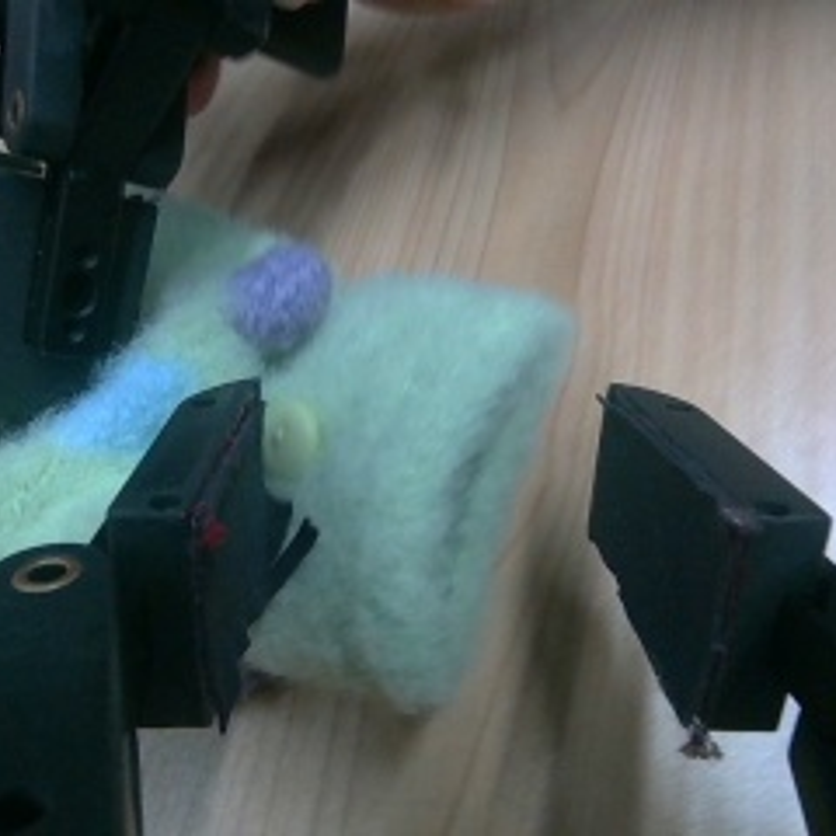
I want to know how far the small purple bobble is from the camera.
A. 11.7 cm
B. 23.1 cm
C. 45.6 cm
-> A. 11.7 cm
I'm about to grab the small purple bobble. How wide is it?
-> 1.8 cm
